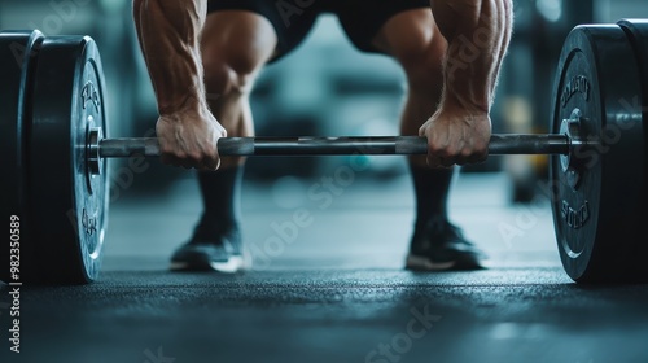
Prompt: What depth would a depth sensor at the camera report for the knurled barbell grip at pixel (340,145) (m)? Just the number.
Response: 2.69

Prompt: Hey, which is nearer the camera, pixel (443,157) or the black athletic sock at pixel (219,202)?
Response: pixel (443,157)

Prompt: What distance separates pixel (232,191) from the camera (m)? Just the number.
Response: 3.36

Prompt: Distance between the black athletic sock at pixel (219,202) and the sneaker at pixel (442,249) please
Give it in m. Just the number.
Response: 0.60

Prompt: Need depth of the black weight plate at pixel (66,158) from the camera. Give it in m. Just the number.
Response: 2.61

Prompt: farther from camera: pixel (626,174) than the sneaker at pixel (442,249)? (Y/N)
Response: N

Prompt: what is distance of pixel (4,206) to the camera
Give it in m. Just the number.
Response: 2.57

